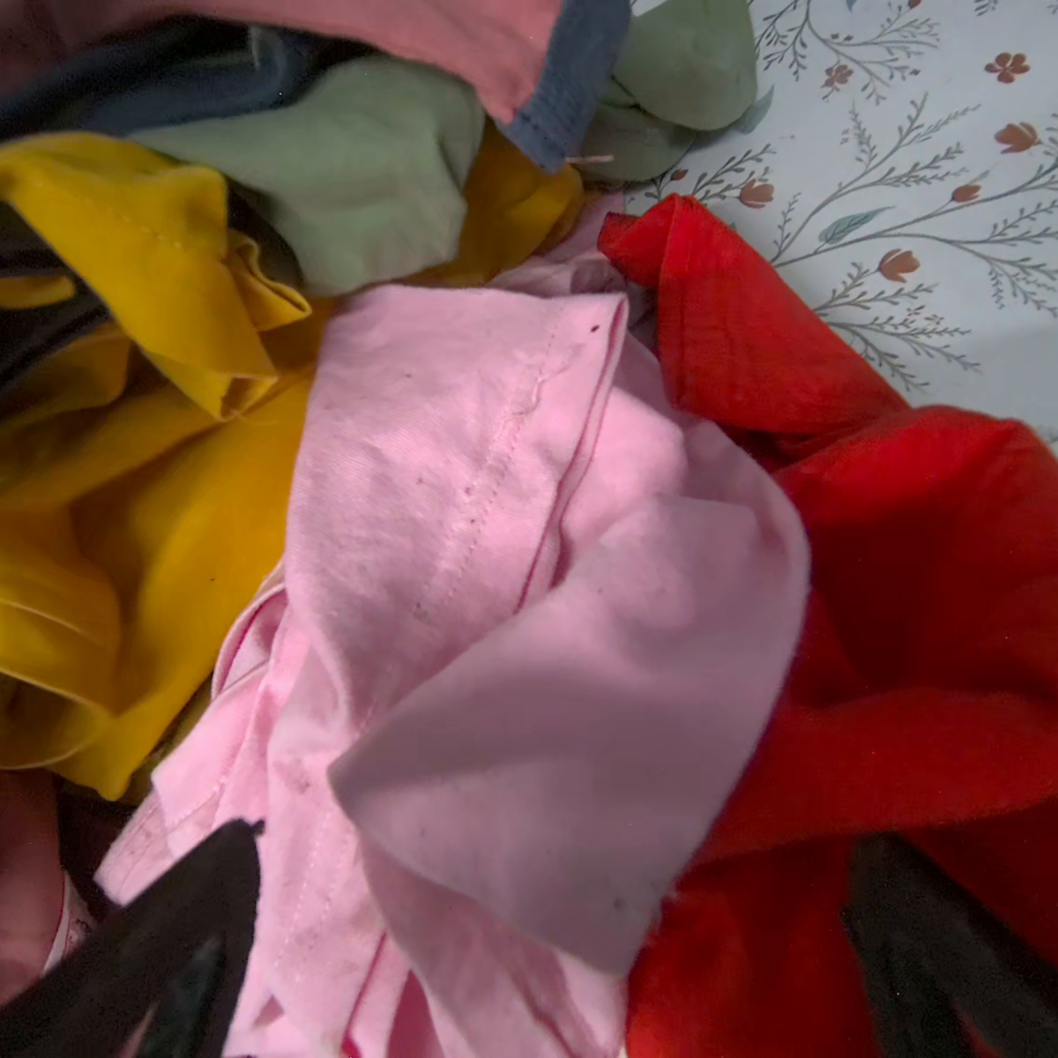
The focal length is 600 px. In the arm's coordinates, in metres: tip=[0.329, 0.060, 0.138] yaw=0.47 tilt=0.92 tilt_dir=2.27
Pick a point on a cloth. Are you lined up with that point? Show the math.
Cloth: at (966, 725)
Spot straight below the gripper: (658, 824)
Offset right in the image ≈ 0.060 m
Offset up in the image ≈ 0.015 m
Image right, in the arm's axes = (cos(yaw), sin(yaw)) = (cos(0.47), sin(0.47)) = (0.892, 0.453)
Image up, in the arm's axes = (-sin(yaw), cos(yaw)) = (-0.453, 0.892)
Move = offset right × image right + offset up × image up = 0.060 × (0.892, 0.453) + 0.015 × (-0.453, 0.892) = (0.047, 0.041) m
Target = tip + move = (0.329, 0.060) + (0.047, 0.041) = (0.376, 0.101) m
Distance to move = √(0.047² + 0.041²) = 0.062 m
Lined up (within 0.02 m)? 0.062 ≥ 0.02, so no
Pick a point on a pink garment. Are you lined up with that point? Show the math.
Pink garment: at (396, 670)
Spot straight below the gripper: (658, 824)
Offset right in the image ≈ -0.035 m
Offset up in the image ≈ 0.030 m
Image right, in the arm's axes = (cos(yaw), sin(yaw)) = (cos(0.47), sin(0.47)) = (0.892, 0.453)
Image up, in the arm's axes = (-sin(yaw), cos(yaw)) = (-0.453, 0.892)
Move = offset right × image right + offset up × image up = -0.035 × (0.892, 0.453) + 0.030 × (-0.453, 0.892) = (-0.045, 0.011) m
Target = tip + move = (0.329, 0.060) + (-0.045, 0.011) = (0.284, 0.071) m
Distance to move = √((-0.045)² + 0.011²) = 0.046 m
Lined up (within 0.02 m)? 0.046 ≥ 0.02, so no
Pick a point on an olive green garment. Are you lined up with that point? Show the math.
Olive green garment: at (349, 163)
Spot straight below the gripper: (658, 824)
Offset right in the image ≈ -0.041 m
Offset up in the image ≈ 0.135 m
Image right, in the arm's axes = (cos(yaw), sin(yaw)) = (cos(0.47), sin(0.47)) = (0.892, 0.453)
Image up, in the arm's axes = (-sin(yaw), cos(yaw)) = (-0.453, 0.892)
Move = offset right × image right + offset up × image up = -0.041 × (0.892, 0.453) + 0.135 × (-0.453, 0.892) = (-0.098, 0.102) m
Target = tip + move = (0.329, 0.060) + (-0.098, 0.102) = (0.231, 0.162) m
Distance to move = √((-0.098)² + 0.102²) = 0.141 m
Lined up (within 0.02 m)? 0.141 ≥ 0.02, so no
